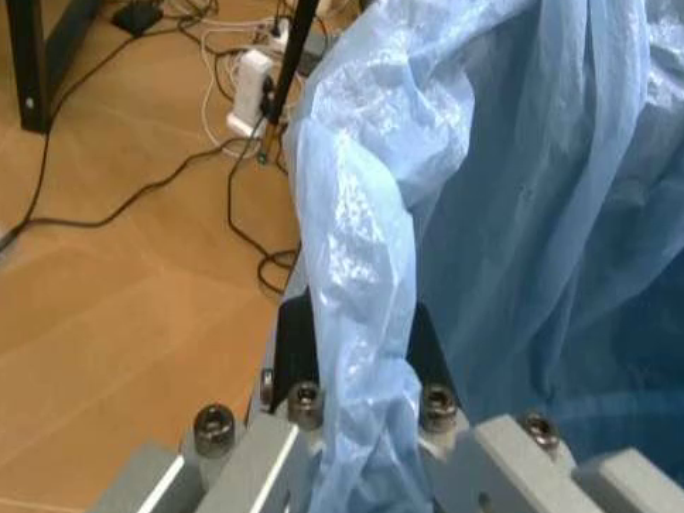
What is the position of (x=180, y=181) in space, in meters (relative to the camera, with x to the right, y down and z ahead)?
(-0.390, -0.134, 1.083)

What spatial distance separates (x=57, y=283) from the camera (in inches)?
32.01

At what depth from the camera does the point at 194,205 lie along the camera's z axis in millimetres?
1048

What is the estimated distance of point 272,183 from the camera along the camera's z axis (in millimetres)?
1195

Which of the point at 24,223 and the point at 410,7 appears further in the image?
the point at 24,223

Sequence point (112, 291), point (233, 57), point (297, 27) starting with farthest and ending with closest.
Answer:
point (233, 57), point (297, 27), point (112, 291)

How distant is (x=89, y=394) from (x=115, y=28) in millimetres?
998

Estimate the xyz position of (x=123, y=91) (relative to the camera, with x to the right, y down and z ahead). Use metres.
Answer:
(-0.593, -0.336, 1.215)

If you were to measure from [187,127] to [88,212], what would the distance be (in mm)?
356

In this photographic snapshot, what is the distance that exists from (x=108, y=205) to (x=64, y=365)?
12.77 inches

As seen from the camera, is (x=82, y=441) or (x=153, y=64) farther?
(x=153, y=64)

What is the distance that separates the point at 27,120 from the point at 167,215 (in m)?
0.358

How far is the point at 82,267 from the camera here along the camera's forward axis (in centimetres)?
85.1

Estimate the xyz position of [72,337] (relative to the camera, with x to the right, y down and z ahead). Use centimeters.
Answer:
(-47.3, 10.6, 76.3)

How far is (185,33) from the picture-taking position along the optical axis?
58.88 inches

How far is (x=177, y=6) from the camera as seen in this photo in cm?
158.2

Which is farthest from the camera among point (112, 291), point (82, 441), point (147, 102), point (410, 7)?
point (147, 102)

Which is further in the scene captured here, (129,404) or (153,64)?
(153,64)

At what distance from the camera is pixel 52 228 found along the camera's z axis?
879 millimetres

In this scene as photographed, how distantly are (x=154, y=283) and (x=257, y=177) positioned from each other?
387 millimetres

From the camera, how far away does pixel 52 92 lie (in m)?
1.083

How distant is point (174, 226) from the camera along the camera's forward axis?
0.993m

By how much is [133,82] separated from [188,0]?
1.640ft
